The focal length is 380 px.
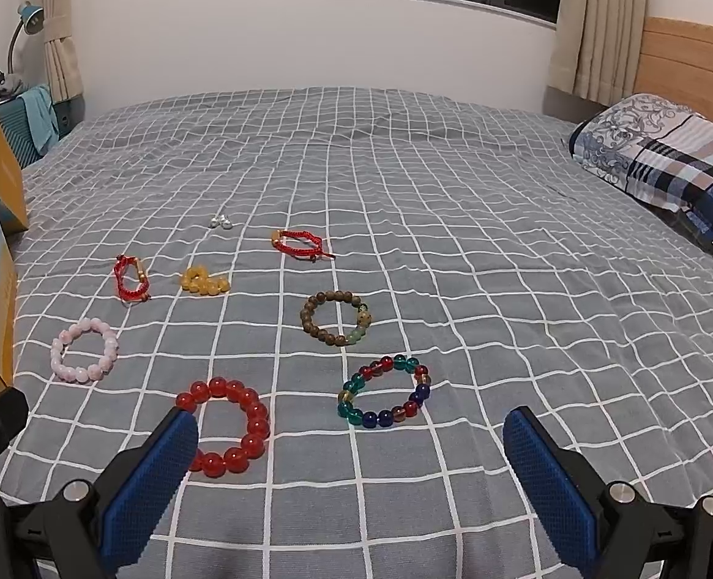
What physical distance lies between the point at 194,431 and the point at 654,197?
894 mm

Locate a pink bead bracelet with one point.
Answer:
(84, 351)

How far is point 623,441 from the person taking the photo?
20.4 cm

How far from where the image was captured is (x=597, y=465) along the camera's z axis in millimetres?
191

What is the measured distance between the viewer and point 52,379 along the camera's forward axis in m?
0.227

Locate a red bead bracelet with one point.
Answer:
(229, 426)

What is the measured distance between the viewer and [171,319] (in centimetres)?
29.6

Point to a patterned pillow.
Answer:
[694,178]

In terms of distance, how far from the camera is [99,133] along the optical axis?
2.950 ft

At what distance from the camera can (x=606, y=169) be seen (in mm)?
774

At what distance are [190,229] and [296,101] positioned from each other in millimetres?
775

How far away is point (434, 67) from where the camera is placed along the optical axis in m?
1.097

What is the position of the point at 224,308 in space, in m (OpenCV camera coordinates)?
(-0.114, 0.015, 0.311)

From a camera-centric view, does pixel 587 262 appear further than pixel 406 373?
Yes

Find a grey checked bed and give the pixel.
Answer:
(407, 521)

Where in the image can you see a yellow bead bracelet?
[205, 281]

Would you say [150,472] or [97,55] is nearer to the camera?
[150,472]

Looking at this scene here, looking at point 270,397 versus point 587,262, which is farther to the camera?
point 587,262

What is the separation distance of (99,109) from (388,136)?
1.108 meters

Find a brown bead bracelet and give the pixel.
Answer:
(336, 317)

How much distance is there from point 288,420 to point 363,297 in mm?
141

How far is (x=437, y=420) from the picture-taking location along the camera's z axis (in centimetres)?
22.6

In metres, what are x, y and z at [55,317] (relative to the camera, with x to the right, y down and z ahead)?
(-0.290, 0.023, 0.278)
